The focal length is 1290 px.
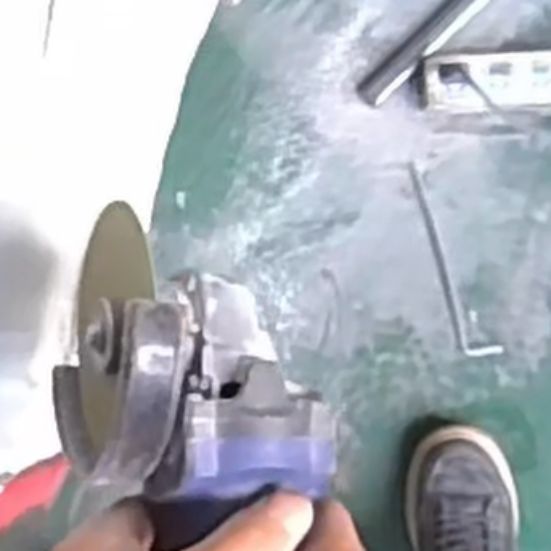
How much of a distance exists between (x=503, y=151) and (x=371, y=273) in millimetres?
180

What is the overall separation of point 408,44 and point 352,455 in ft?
1.391

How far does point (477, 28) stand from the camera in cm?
137.5

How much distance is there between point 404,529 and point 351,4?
21.45 inches

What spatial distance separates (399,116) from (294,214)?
145 millimetres

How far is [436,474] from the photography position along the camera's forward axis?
1.275 metres

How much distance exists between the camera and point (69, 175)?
1.833ft

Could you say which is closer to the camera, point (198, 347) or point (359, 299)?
point (198, 347)

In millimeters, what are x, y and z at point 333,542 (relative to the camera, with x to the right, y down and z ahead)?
(23, 105, 502)

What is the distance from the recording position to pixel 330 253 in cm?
134.1

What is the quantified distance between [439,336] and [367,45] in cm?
30.8

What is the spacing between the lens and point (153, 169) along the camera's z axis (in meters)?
0.594

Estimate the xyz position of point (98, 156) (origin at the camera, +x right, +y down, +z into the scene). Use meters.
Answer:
(-0.076, -0.051, 0.564)

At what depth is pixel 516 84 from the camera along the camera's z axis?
1323 mm

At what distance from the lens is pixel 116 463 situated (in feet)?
1.563

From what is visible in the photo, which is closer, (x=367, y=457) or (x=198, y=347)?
(x=198, y=347)

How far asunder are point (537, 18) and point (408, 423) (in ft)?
1.437

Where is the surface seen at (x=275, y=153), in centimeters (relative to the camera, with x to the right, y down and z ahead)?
(-0.1, -12.5, 135.8)

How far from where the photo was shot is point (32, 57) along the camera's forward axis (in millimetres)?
510

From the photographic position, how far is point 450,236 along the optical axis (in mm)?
1349
